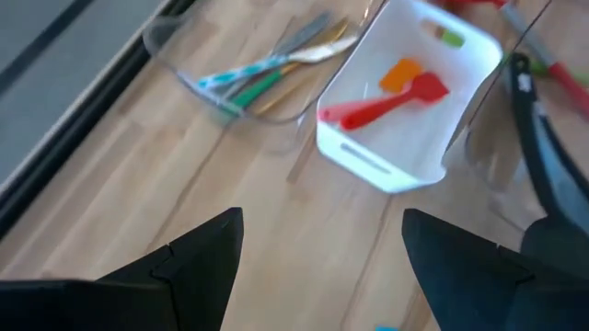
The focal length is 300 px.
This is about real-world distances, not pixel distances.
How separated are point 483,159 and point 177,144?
1.208 ft

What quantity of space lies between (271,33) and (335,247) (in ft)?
0.951

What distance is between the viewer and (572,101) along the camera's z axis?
396 mm

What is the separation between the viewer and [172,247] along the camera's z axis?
0.073 m

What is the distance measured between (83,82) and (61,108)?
0.150m

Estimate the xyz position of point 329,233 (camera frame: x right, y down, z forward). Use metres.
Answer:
(0.035, 0.071, 0.324)

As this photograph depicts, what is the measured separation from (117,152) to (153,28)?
0.167 meters

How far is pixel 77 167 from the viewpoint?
1.078 feet

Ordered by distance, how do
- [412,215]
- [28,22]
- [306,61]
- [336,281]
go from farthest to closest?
[28,22] > [306,61] > [336,281] > [412,215]

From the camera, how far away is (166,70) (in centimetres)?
37.4

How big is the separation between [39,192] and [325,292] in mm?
322

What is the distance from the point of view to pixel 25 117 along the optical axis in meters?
1.254

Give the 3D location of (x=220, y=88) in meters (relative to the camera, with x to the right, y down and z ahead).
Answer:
(-0.091, -0.094, 0.353)

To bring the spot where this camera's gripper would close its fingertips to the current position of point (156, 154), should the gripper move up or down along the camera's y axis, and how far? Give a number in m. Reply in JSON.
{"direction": "up", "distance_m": 0.035}

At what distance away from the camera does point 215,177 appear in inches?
13.21

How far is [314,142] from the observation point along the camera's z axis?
1.167 feet

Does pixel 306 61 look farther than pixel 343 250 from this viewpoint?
Yes

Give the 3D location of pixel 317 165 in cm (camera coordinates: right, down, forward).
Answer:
(2.4, -0.3, 34.7)

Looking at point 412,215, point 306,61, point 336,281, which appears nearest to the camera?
point 412,215

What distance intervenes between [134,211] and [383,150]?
28.8 cm

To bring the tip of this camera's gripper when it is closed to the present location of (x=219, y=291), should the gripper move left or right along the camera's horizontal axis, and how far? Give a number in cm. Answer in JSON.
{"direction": "left", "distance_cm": 3.2}

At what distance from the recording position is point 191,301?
0.067 meters

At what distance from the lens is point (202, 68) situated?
0.378 metres

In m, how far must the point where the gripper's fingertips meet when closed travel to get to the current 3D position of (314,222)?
0.221

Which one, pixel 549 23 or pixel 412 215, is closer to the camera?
pixel 412 215

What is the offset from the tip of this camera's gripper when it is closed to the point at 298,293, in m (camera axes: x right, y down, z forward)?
(-0.009, 0.109, 0.194)

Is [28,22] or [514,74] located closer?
[514,74]
